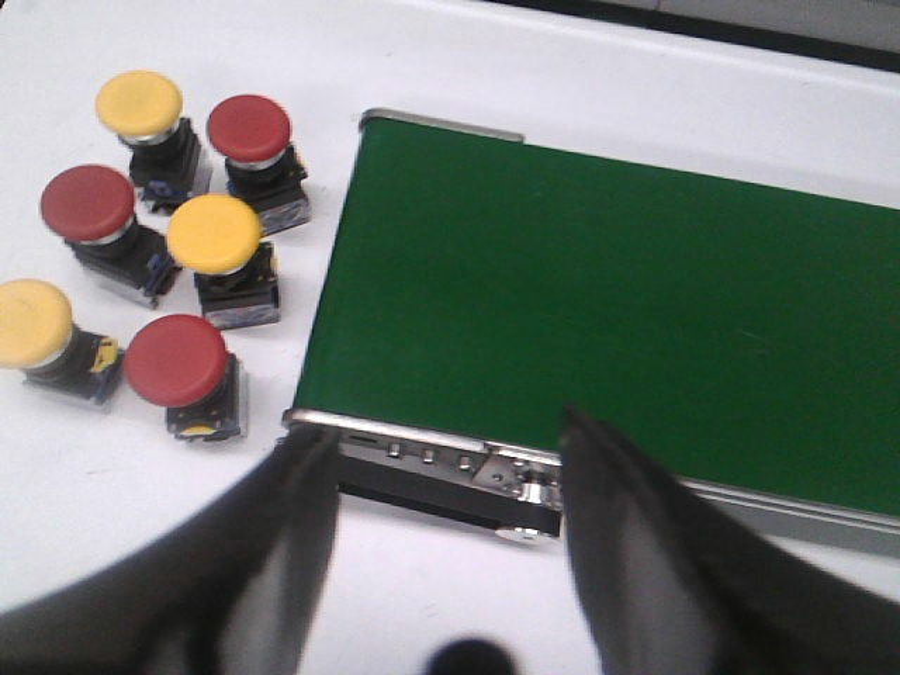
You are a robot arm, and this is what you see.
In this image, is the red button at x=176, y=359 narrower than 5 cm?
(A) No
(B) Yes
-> (B) Yes
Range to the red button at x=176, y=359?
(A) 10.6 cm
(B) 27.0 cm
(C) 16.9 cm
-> (B) 27.0 cm
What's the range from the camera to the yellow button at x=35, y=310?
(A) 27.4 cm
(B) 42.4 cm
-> (A) 27.4 cm
